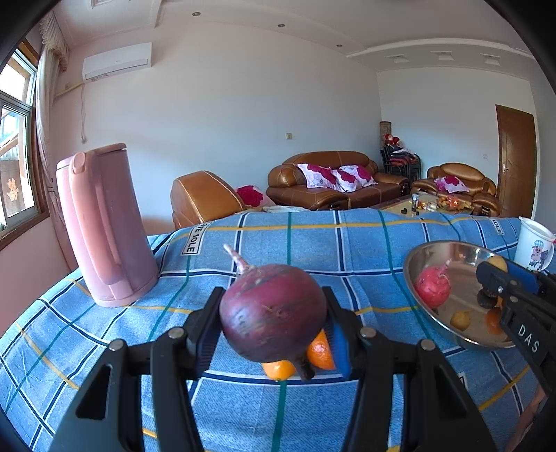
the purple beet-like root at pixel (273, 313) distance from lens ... 8.0 cm
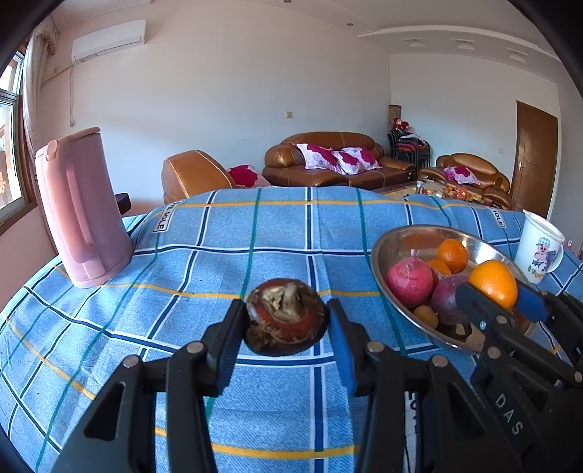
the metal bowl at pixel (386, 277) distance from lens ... 21.0 cm
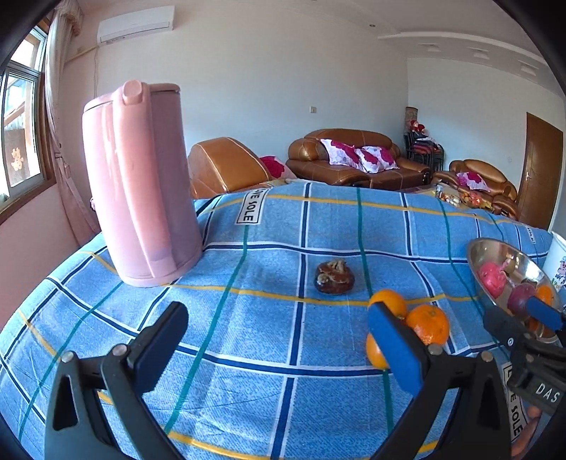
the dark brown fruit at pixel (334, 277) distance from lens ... 21.4 cm
